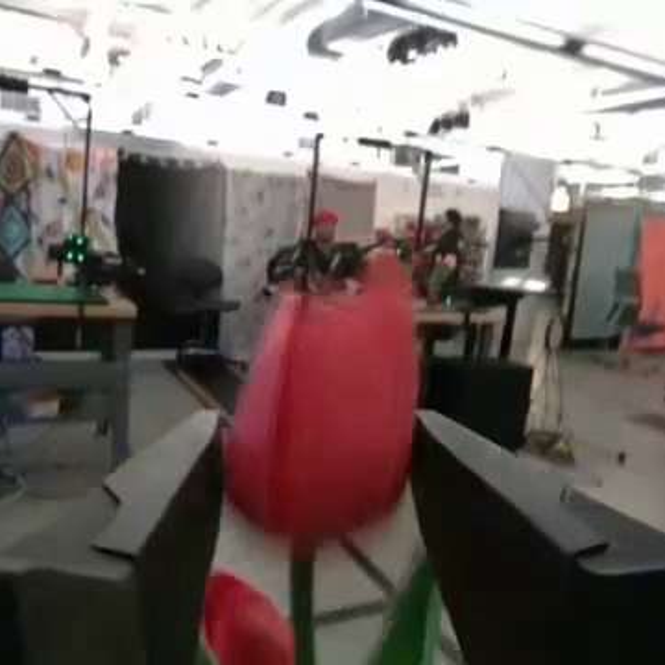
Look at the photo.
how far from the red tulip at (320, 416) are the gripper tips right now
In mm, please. 15
